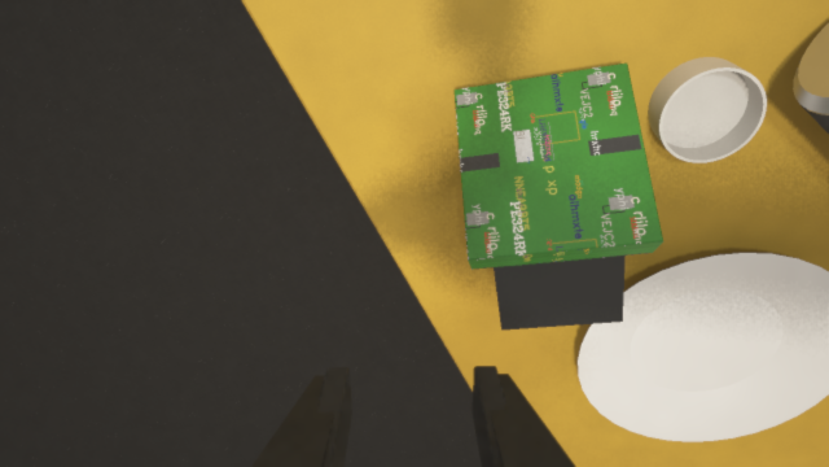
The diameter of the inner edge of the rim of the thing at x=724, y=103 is 3.9 cm.
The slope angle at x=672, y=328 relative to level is 0 degrees.
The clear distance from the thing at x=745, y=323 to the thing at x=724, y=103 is 5.2 cm.
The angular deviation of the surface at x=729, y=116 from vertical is 90 degrees.
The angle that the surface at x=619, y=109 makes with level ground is 50 degrees.
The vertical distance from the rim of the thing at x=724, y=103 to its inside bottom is 1.3 cm.
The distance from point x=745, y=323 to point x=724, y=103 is 13.4 cm.
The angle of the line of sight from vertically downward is 33 degrees.
